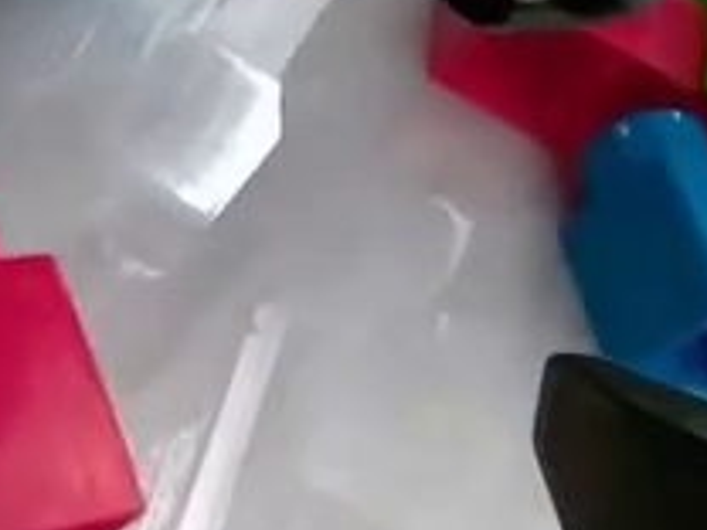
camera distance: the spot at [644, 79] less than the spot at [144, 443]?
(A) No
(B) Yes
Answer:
A
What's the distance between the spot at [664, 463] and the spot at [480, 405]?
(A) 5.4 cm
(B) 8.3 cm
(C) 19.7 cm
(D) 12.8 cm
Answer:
D
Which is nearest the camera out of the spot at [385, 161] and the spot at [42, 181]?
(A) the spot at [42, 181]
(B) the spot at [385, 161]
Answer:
A
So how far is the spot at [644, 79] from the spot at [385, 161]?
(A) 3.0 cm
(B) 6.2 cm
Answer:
B
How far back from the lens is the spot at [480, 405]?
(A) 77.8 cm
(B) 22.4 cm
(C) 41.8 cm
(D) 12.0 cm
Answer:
B
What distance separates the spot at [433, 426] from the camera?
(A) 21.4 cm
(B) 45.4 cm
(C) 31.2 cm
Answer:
A
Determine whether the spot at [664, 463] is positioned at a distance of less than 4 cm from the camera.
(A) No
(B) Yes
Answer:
A
